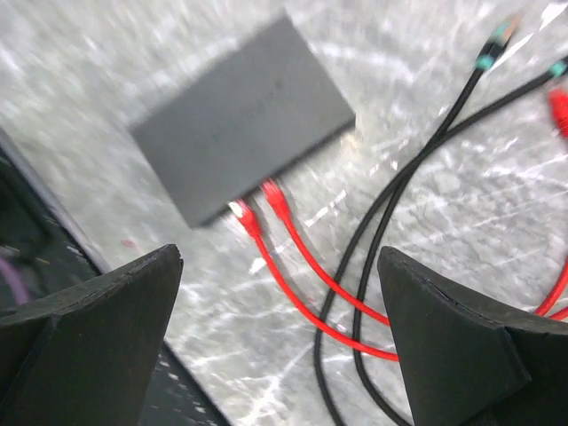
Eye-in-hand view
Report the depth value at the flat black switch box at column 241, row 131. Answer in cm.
Roughly 27.5 centimetres from the viewpoint.

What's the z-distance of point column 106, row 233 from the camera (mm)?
323 millimetres.

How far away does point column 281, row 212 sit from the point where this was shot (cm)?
I'd estimate 28.2 centimetres.

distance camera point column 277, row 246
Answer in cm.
It's roughly 29.9 centimetres from the lens.

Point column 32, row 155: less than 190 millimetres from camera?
No.

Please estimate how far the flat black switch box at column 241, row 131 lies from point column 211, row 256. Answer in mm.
Approximately 112 millimetres.

